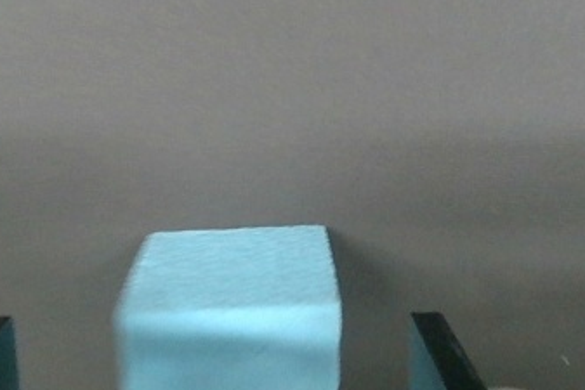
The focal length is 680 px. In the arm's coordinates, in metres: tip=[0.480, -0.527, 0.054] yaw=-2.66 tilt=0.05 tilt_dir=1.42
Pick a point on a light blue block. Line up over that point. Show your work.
Light blue block: at (230, 368)
Where the gripper would land: (217, 345)
Gap right in the picture ≈ 0.003 m
Gap up in the picture ≈ -0.007 m
Picture right, in the arm's axes = (cos(yaw), sin(yaw)) = (cos(-2.66), sin(-2.66)) = (-0.886, -0.463)
Picture up, in the arm's axes = (-sin(yaw), cos(yaw)) = (0.463, -0.886)
Move = gap right * picture right + gap up * picture up = 0.003 * (-0.886, -0.463) + (-0.007) * (0.463, -0.886) = (-0.006, 0.005) m
New position = tip + move = (0.480, -0.527) + (-0.006, 0.005) = (0.474, -0.522) m
Length of the move = sqrt((-0.006)^2 + 0.005^2) = 0.008 m
Lined up already (within 0.02 m)? 0.008 < 0.02, so yes
